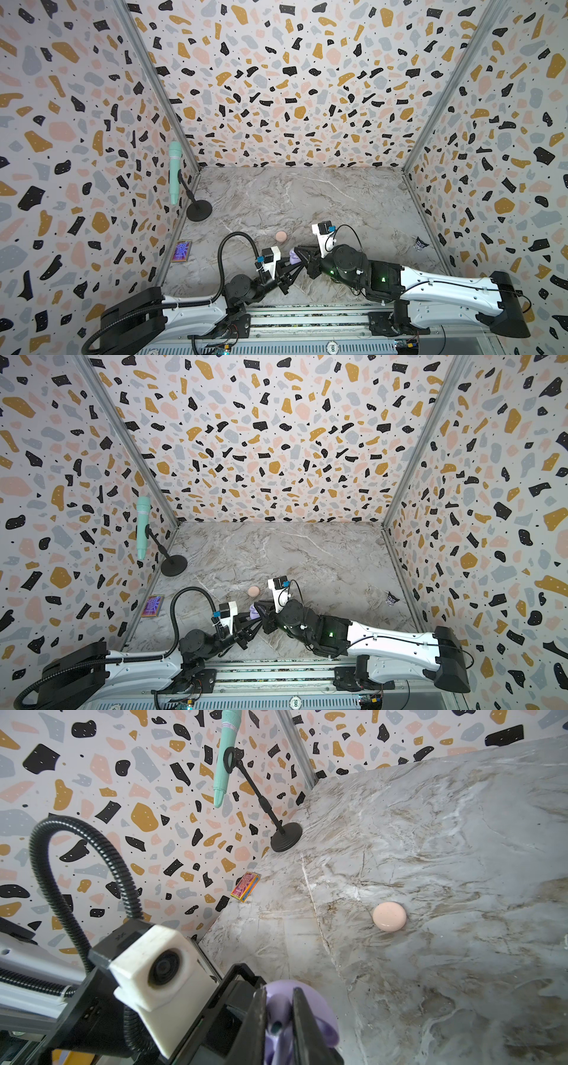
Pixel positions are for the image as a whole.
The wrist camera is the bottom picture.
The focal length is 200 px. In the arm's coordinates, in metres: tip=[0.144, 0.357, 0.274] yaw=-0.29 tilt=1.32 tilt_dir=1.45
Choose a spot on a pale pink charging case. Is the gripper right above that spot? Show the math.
Pale pink charging case: at (389, 916)
Where the gripper would land: (280, 1000)
Offset right in the image ≈ 0.069 m
Offset up in the image ≈ 0.167 m
Image right, in the arm's axes = (cos(yaw), sin(yaw)) = (cos(-0.29), sin(-0.29)) = (0.958, -0.286)
Image up, in the arm's axes = (-sin(yaw), cos(yaw)) = (0.286, 0.958)
Move = offset right × image right + offset up × image up = 0.069 × (0.958, -0.286) + 0.167 × (0.286, 0.958) = (0.114, 0.140) m
New position = tip + move = (0.144, 0.357) + (0.114, 0.140) = (0.258, 0.497) m
Length of the move = √(0.114² + 0.140²) = 0.181 m
Lined up (within 0.02 m)? 0.181 ≥ 0.02, so no
